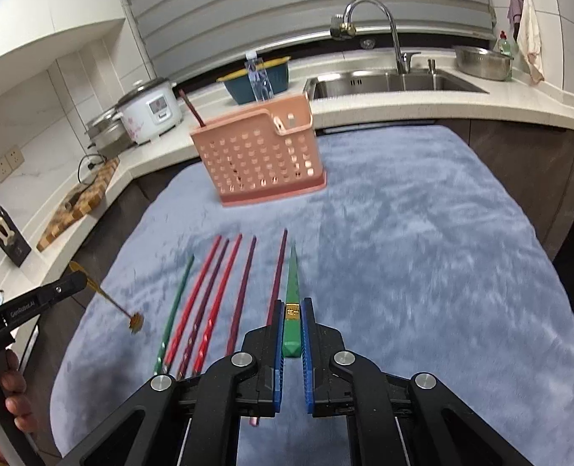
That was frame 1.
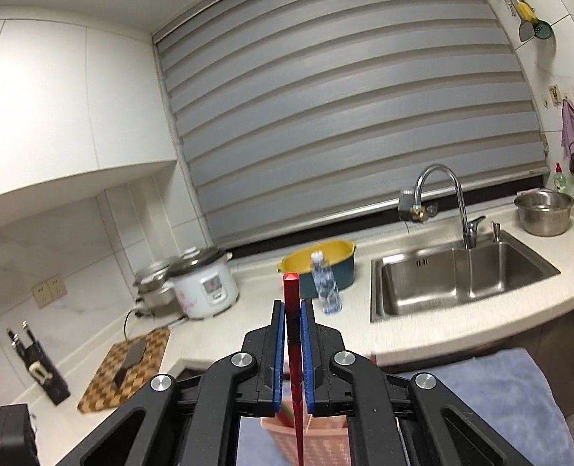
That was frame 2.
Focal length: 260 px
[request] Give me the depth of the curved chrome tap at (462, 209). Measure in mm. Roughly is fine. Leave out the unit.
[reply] 745
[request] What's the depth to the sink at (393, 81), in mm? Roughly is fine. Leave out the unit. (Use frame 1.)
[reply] 850
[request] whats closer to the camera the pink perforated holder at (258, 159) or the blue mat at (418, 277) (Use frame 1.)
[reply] blue mat
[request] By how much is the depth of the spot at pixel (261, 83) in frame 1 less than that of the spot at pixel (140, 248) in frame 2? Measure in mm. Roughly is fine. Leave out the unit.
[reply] 489
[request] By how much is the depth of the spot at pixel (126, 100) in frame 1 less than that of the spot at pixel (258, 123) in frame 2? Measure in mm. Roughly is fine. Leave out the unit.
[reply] 292
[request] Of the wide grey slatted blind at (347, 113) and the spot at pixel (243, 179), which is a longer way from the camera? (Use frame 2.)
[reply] spot at pixel (243, 179)
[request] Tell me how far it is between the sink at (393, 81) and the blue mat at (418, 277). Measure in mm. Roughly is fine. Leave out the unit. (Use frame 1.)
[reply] 940
